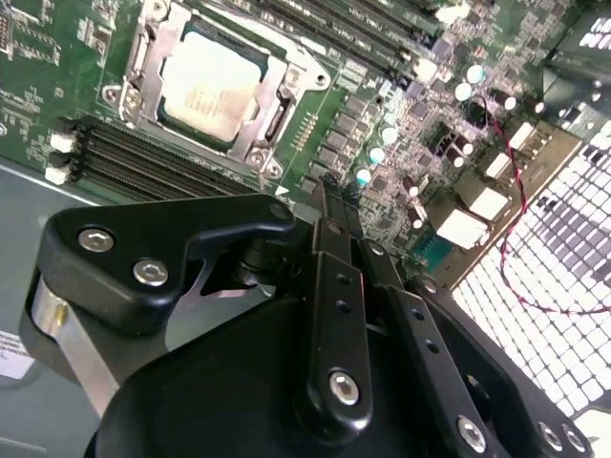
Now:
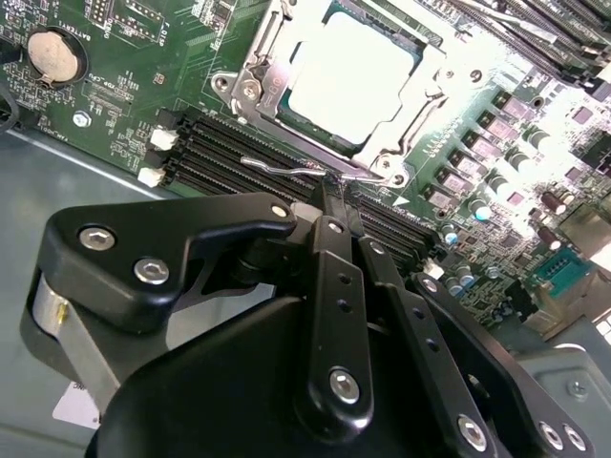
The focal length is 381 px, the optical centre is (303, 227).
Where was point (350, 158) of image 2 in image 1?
[226, 154]
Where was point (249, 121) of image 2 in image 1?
[139, 126]
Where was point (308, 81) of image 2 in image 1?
[179, 90]
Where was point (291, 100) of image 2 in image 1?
[167, 106]
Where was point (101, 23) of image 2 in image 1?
[4, 48]
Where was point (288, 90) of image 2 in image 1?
[163, 98]
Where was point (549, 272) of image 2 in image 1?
[423, 250]
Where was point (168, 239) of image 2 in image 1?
on the gripper
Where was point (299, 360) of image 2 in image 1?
on the gripper
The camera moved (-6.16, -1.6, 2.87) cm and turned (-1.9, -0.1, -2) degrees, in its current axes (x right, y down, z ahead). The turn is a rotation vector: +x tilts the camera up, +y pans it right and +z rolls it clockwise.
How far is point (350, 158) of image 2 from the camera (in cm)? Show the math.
In image 1: (226, 154)
Lens distortion: small
Without the rotation = (226, 154) rotated by (1.9, 0.1, 2) degrees = (229, 138)
Disparity in x = 229 − 350 = -121 px
Pixels from centre = 229 − 303 = -74 px
Depth = (focal length × move right − pixels from centre × move ahead) ÷ disparity = (381 × (-6.16) − (-74) × 2.87) ÷ (-121) = (-2346.96 − (-212.38)) ÷ (-121) = -2134.58 ÷ (-121) = 17.6 cm
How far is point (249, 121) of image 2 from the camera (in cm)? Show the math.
In image 1: (139, 126)
Lens distortion: small
Without the rotation = (139, 126) rotated by (1.9, 0.1, 2) degrees = (142, 107)
Disparity in x = 142 − 249 = -107 px
Pixels from centre = 142 − 303 = -161 px
Depth = (focal length × move right − pixels from centre × move ahead) ÷ disparity = (381 × (-6.16) − (-161) × 2.87) ÷ (-107) = (-2346.96 − (-462.07)) ÷ (-107) = -1884.89 ÷ (-107) = 17.6 cm
